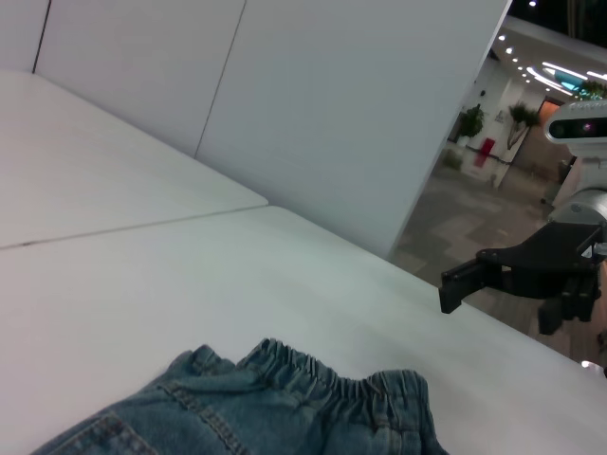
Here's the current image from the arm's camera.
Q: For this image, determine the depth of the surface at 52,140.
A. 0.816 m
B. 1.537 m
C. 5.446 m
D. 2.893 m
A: A. 0.816 m
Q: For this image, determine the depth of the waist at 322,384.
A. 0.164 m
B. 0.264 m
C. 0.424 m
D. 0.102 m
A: C. 0.424 m
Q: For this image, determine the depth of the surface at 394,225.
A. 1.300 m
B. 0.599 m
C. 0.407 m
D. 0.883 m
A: D. 0.883 m
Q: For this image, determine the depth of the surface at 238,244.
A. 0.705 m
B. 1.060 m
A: A. 0.705 m
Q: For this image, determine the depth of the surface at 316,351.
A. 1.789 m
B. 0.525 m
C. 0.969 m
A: B. 0.525 m
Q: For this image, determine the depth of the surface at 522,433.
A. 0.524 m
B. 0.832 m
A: A. 0.524 m
